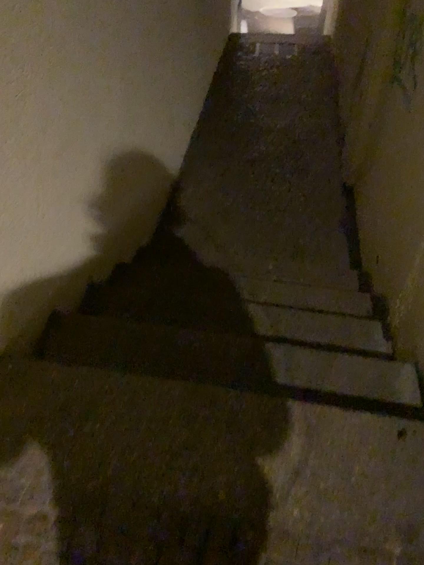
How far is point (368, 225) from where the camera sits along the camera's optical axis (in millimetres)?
2699

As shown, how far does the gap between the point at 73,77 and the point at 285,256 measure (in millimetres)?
1672

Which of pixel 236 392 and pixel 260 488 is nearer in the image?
pixel 260 488

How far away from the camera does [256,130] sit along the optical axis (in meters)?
4.29

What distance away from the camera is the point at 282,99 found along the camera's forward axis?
15.8 feet

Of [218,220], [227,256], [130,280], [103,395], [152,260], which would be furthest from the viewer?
[218,220]

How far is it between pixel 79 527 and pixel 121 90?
194 cm

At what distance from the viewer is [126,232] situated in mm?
2615

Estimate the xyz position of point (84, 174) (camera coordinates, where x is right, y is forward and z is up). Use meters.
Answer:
(-0.53, 1.97, 0.43)

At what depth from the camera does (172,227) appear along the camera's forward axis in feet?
10.4

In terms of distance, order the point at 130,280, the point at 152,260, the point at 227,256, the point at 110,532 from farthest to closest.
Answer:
the point at 227,256 > the point at 152,260 > the point at 130,280 > the point at 110,532

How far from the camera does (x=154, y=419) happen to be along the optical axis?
1.30m

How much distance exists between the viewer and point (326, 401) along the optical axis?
135cm

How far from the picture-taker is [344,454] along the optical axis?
122 cm

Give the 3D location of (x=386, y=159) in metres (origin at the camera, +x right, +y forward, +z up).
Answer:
(0.94, 2.50, 0.63)

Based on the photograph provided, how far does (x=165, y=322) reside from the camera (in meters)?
1.99

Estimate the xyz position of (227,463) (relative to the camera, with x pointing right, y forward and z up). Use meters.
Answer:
(0.04, 1.21, -0.48)

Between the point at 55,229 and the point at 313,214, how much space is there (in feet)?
6.86

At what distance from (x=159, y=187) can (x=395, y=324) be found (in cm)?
185

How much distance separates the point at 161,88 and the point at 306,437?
2.51 metres

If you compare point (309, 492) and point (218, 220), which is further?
point (218, 220)

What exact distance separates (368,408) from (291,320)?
2.53 ft

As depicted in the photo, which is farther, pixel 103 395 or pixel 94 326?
pixel 94 326
